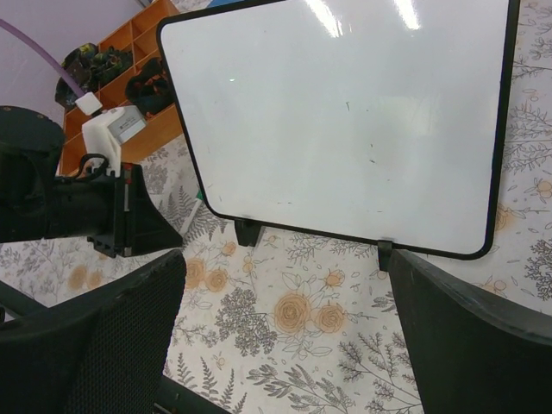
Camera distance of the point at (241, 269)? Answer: 43 cm from the camera.
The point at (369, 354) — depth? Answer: Approximately 32 cm.
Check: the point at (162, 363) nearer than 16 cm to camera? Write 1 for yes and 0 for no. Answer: 1
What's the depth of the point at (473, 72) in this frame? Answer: Its depth is about 23 cm.
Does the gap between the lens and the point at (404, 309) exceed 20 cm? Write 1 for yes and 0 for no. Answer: 0
